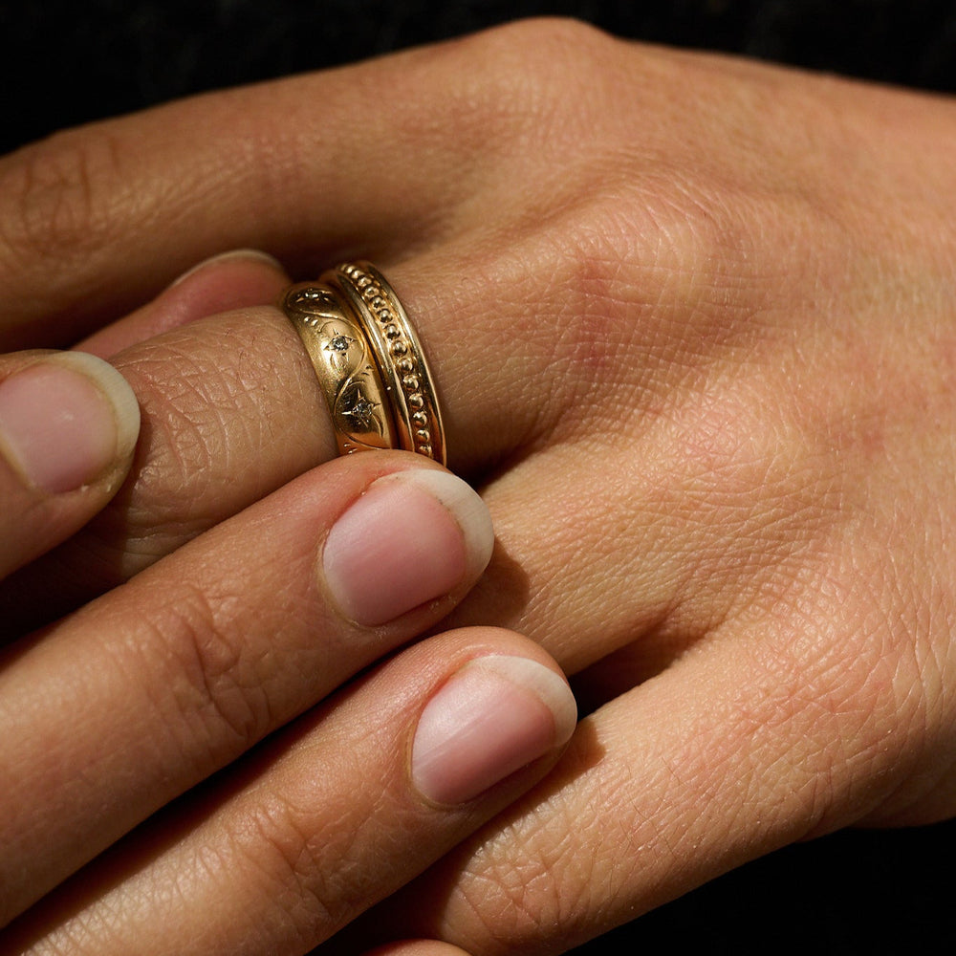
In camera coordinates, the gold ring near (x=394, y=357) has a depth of 4.9 inches.
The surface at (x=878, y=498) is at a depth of 5.4 inches.
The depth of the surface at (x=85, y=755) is 4.6 inches.
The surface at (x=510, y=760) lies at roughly 4.8 inches from the camera.
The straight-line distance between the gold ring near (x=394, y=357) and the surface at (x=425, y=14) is 2.5 inches.
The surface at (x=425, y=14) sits 6.8 inches from the camera.
